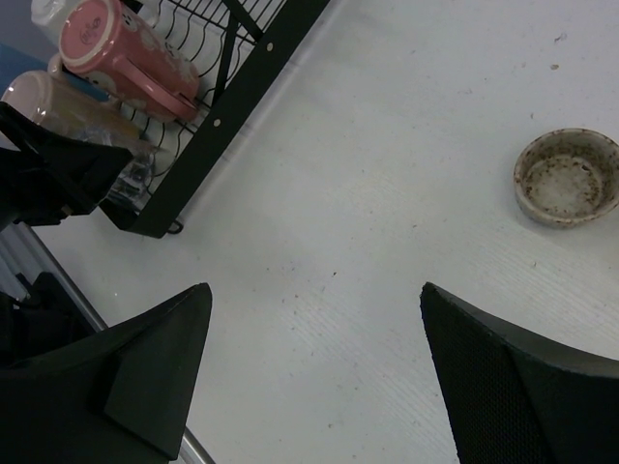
Q: Does the spot at (63,76) or the spot at (404,378) sit farther from the camera?
A) the spot at (404,378)
B) the spot at (63,76)
A: B
Q: Does the spot at (78,381) or the spot at (290,164) sit farther from the camera?
A) the spot at (290,164)
B) the spot at (78,381)
A: A
Q: Does the spot at (475,437) or the spot at (182,206) sit farther from the camera?
A) the spot at (475,437)
B) the spot at (182,206)
A: B
Q: I need to know: is the spot at (352,188) over 20 inches from the camera?
A) Yes
B) No
A: B
Q: Estimate how far the spot at (290,164) lies from the spot at (182,206) in the physical scene.
A) 5.2 inches
B) 3.4 inches
A: A
Q: Between the spot at (352,188) and the spot at (475,437), how far is it?
A) 6.8 inches
B) 11.7 inches
C) 34.4 inches
D) 20.0 inches
A: B
